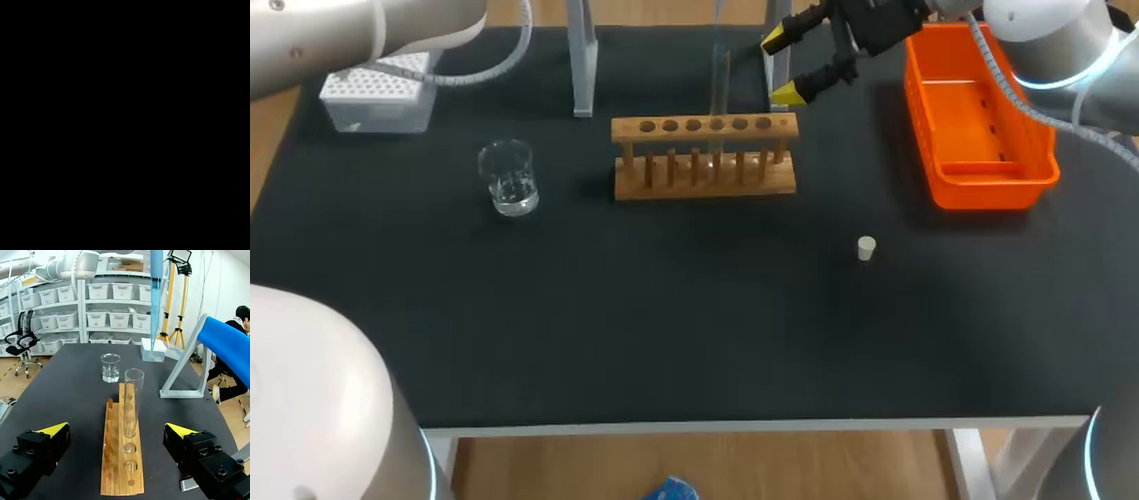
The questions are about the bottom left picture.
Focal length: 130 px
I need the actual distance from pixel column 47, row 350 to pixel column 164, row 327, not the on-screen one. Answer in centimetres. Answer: 188
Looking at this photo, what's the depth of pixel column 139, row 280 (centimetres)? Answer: 177
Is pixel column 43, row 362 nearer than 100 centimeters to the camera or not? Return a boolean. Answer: False
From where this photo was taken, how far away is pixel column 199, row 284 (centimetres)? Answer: 172
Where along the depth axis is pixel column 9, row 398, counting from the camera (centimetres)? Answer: 124
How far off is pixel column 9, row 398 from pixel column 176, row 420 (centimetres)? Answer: 190
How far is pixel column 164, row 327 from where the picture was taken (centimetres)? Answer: 170
